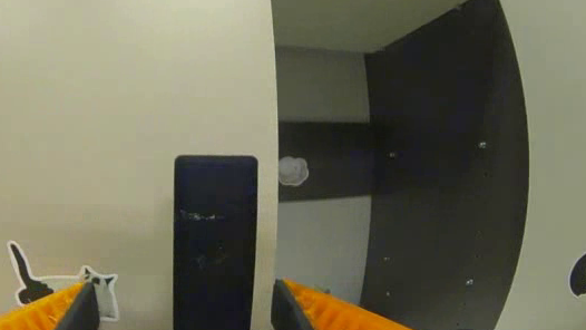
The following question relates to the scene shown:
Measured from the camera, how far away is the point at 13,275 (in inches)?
5.09

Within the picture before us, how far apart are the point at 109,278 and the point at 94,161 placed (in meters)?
0.065

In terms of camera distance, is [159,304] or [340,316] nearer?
[340,316]

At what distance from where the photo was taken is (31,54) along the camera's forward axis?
12.7cm

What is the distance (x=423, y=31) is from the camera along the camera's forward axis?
190 mm

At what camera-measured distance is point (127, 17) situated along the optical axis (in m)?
0.142

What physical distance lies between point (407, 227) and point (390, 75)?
112mm

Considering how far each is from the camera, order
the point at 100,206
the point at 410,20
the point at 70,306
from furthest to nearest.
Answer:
the point at 410,20 > the point at 100,206 > the point at 70,306

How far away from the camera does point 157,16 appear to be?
0.147 metres

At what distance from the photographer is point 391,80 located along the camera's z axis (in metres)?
0.229

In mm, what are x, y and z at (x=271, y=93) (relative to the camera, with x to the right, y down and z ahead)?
(-10, -39, 168)

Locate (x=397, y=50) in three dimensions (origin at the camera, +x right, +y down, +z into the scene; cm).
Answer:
(7.3, -8.0, 21.9)

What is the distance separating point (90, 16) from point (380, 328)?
19.6cm

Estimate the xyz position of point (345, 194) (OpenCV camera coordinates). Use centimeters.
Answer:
(3.9, 2.5, 25.7)

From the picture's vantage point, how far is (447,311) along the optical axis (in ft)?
0.563

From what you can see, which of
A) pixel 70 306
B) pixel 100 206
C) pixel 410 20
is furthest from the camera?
pixel 410 20

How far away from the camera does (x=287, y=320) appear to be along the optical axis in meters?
0.134

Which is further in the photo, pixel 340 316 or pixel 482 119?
pixel 482 119

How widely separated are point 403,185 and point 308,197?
6.6 cm

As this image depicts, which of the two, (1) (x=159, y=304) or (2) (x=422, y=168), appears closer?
(1) (x=159, y=304)

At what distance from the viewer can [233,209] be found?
0.398 ft

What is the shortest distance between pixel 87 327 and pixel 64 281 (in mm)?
34

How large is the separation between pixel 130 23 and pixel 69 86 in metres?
0.046
